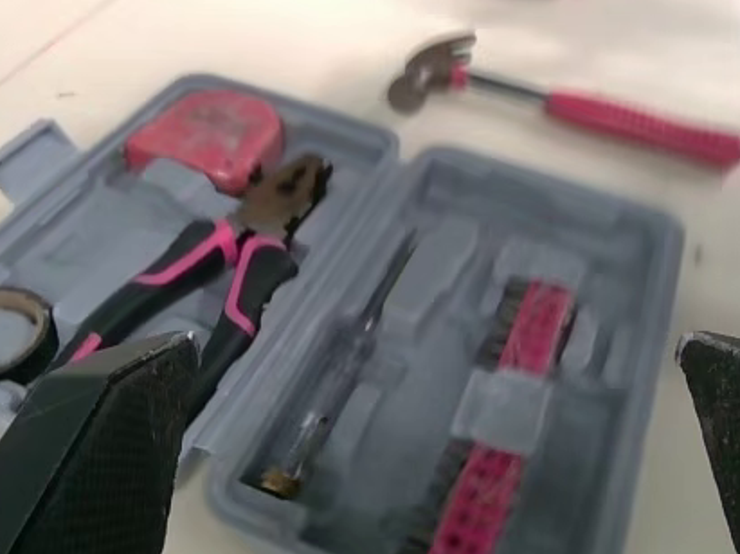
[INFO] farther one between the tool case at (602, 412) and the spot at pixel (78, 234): the spot at pixel (78, 234)
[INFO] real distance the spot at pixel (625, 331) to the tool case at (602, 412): 1.5 inches
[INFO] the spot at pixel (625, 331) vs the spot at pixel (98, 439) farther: the spot at pixel (625, 331)
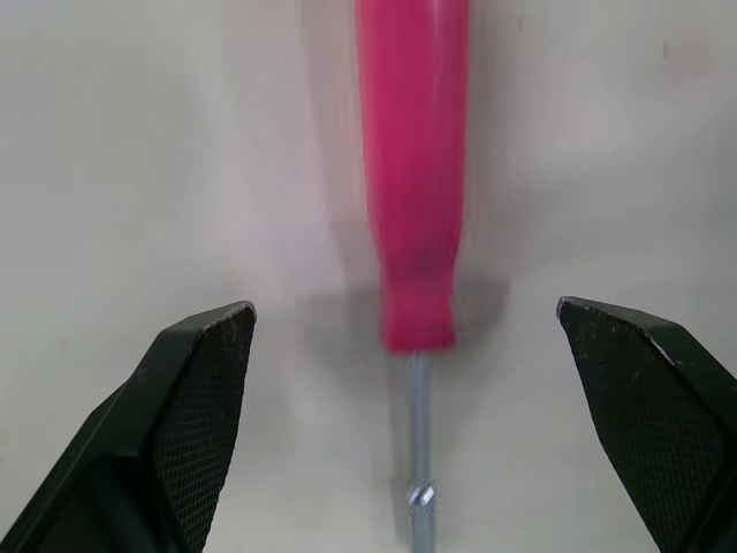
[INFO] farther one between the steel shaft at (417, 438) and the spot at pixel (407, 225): the steel shaft at (417, 438)
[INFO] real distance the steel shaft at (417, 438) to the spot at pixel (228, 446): 2.3 inches
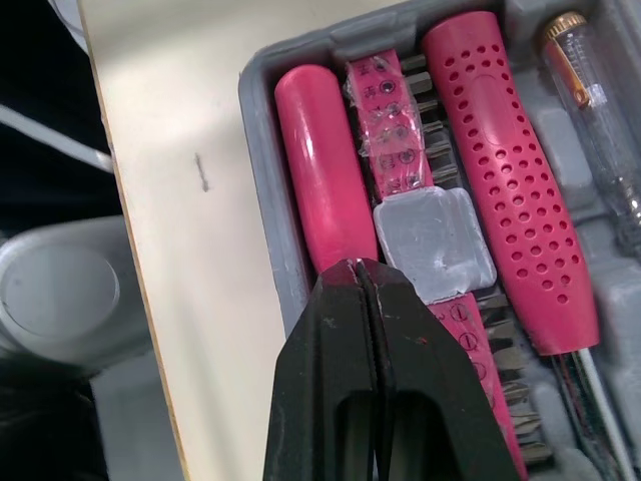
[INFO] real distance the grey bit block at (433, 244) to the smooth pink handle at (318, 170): 1.5 inches
